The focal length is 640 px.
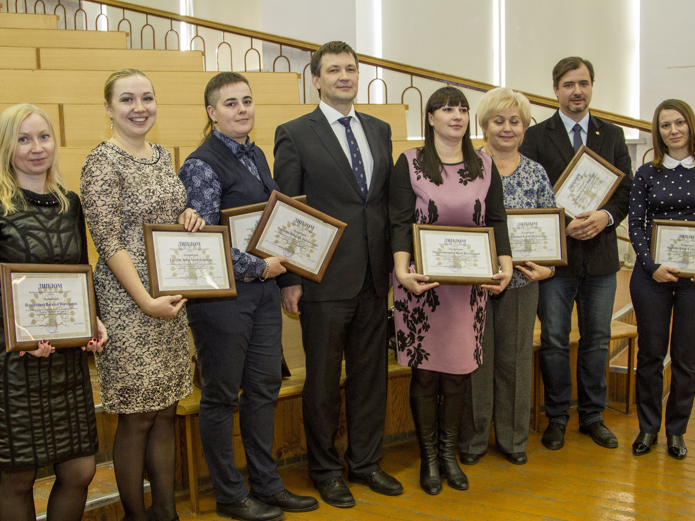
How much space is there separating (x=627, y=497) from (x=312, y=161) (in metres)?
1.64

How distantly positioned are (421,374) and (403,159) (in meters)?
0.78

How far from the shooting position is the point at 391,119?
5.08m

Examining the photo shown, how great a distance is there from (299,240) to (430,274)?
0.45m

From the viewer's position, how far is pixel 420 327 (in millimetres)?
2309

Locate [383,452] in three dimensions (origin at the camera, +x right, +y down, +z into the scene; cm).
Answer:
(16, 84, 279)

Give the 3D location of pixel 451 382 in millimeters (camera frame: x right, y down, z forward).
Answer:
(382, 448, 2358)

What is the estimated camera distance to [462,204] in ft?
7.36

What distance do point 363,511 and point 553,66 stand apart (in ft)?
17.0

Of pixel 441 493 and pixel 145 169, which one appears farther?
pixel 441 493

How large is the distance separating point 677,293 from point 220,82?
1.92 metres

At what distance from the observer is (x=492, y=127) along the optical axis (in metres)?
2.47

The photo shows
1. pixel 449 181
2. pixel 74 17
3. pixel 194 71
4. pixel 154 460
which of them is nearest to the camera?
pixel 154 460

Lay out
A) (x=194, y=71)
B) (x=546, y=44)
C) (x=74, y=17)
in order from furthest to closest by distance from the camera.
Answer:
1. (x=74, y=17)
2. (x=546, y=44)
3. (x=194, y=71)

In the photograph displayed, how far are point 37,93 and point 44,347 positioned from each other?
3.16 meters

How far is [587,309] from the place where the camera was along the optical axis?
279cm

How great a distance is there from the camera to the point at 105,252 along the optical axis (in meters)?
1.72

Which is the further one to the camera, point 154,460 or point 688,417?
point 688,417

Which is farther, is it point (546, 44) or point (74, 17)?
point (74, 17)

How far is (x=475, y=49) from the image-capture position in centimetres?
659

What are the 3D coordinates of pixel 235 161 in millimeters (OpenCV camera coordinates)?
(-355, -313, 2021)

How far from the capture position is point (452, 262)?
2135mm

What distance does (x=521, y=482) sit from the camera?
8.02ft
